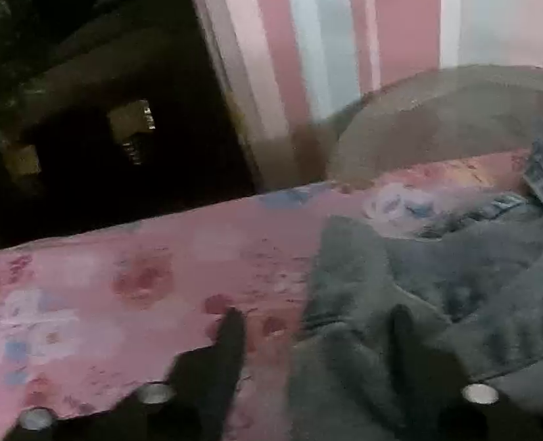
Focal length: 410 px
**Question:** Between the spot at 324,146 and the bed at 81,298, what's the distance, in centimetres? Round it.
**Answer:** 61 centimetres

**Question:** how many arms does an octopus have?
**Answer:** Eight arms

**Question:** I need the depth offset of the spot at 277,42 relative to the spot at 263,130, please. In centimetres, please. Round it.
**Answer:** -12 centimetres

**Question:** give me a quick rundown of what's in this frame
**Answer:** A crumpled grey-blue garment that looks like denim lies on a pink floral fabric surface. Behind it are pink and white vertical stripes and a dark area at the upper left. Dark gripper fingers poke in along the bottom edge.

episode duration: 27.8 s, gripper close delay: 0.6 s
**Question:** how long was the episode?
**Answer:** The episode lasted 27.8 s.

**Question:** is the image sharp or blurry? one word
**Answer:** Blurry

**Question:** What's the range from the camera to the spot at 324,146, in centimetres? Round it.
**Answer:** 75 centimetres

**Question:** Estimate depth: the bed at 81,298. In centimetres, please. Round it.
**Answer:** 20 centimetres

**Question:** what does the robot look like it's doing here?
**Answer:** Probably handling or folding clothing

